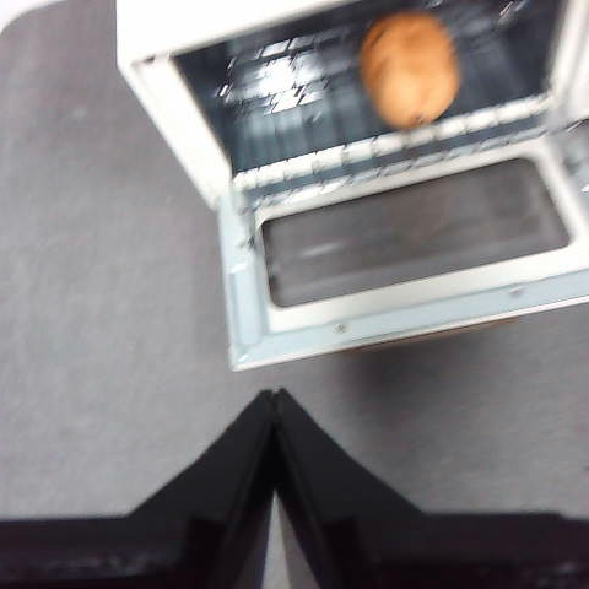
<question>Distance from the end of the fingers to the potato @ [409, 70], please. (in centimetres)</question>
<answer>32.8 centimetres</answer>
<question>What is the distance that the fingertips are from the oven @ [368, 232] in centimetres?</question>
<answer>37.7 centimetres</answer>
